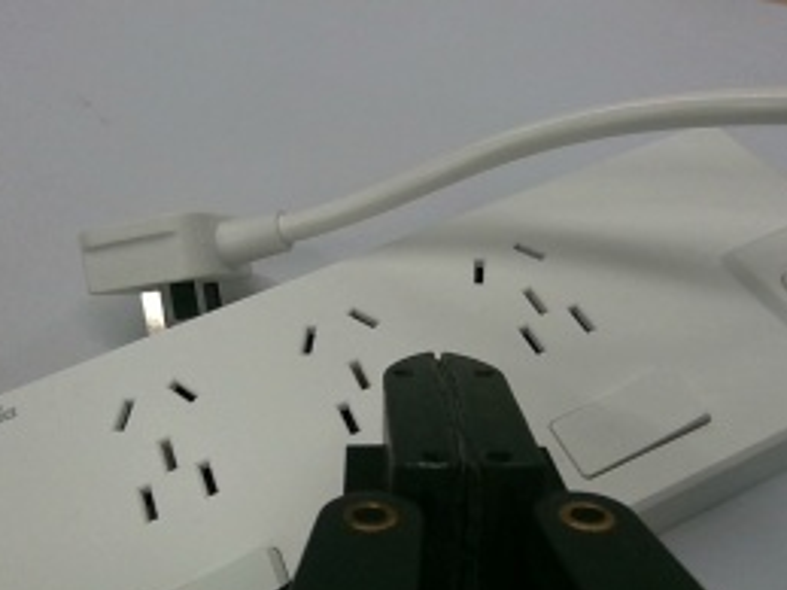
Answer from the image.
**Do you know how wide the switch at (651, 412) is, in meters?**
0.013 meters.

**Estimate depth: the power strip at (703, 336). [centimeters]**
14.1 centimeters.

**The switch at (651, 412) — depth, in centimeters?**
13.1 centimeters.

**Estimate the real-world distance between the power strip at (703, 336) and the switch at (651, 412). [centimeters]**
2.4 centimeters.

